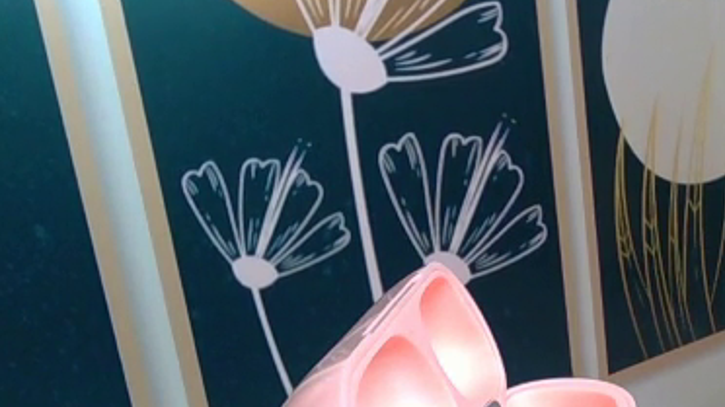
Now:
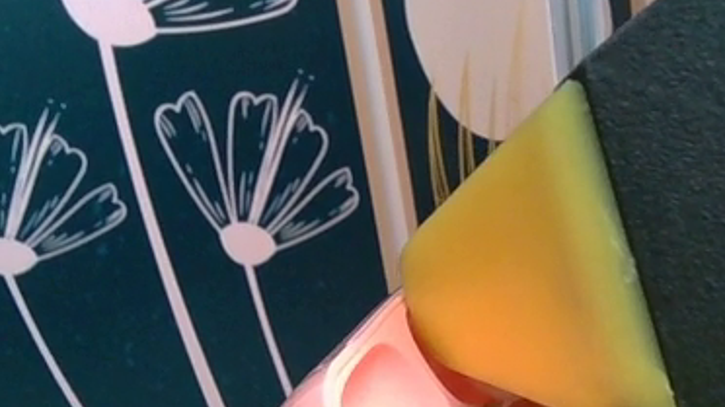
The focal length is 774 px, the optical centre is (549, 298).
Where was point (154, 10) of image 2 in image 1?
[387, 61]
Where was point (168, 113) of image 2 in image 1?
[390, 152]
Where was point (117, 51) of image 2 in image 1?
[355, 97]
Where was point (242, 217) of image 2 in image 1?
[444, 246]
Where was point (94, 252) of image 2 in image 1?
[321, 272]
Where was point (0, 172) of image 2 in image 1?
[257, 200]
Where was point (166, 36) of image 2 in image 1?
[395, 83]
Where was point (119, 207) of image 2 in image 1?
[345, 233]
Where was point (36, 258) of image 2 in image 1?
[276, 275]
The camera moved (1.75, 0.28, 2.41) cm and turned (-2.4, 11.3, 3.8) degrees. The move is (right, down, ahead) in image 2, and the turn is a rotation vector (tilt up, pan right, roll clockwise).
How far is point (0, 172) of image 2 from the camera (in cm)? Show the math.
Same point in image 1: (257, 200)
Lens distortion: too large to triangulate
Depth ≈ 43.2 cm
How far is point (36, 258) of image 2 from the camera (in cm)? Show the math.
Same point in image 1: (276, 275)
Lens distortion: too large to triangulate
Depth ≈ 45.0 cm
